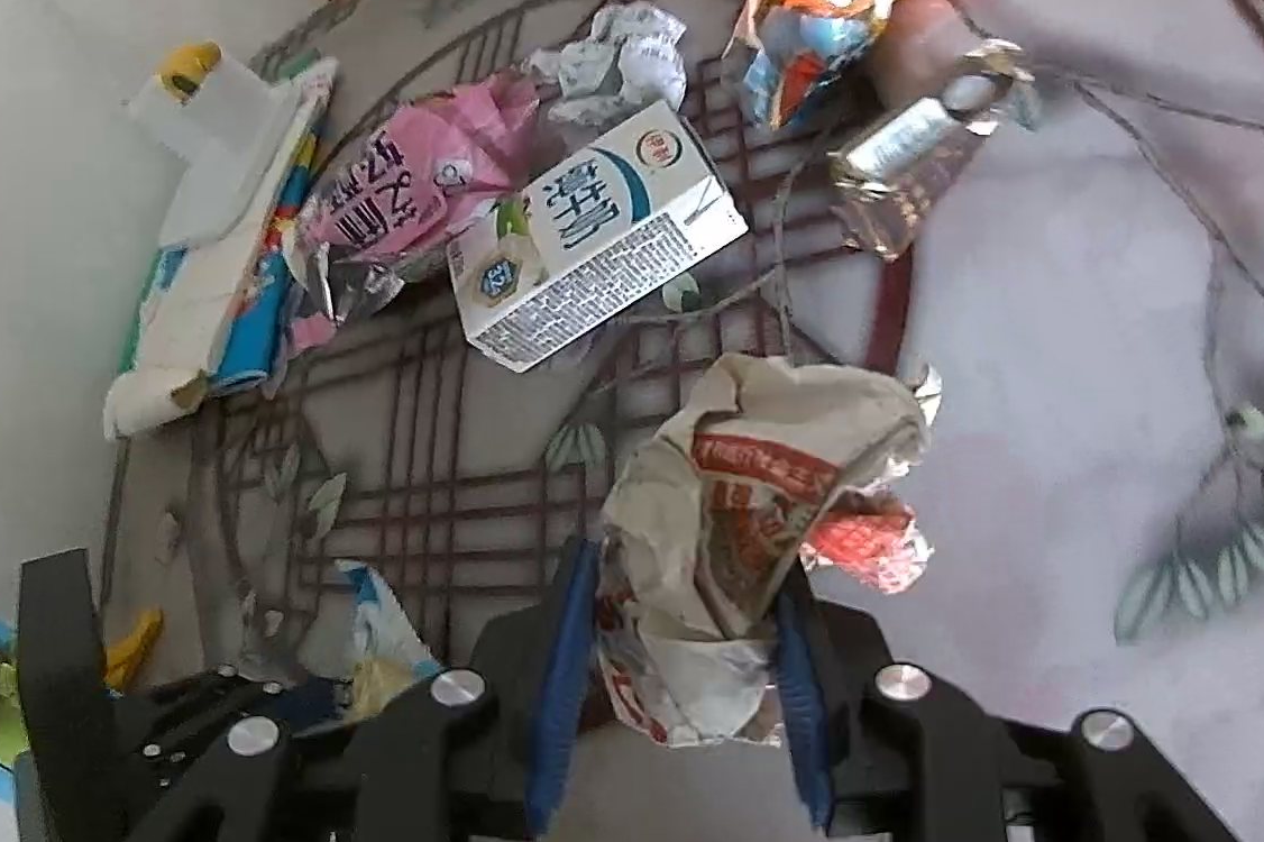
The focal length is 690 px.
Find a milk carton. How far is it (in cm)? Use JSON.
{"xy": [596, 237], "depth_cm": 24.0}
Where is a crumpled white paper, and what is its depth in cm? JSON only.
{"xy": [624, 52], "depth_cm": 26.1}
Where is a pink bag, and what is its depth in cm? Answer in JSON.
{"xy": [428, 170], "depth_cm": 25.0}
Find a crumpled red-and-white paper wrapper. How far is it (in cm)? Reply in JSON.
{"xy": [765, 506], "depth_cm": 9.9}
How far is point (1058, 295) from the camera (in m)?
0.201
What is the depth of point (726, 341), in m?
0.247
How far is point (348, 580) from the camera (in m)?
0.289
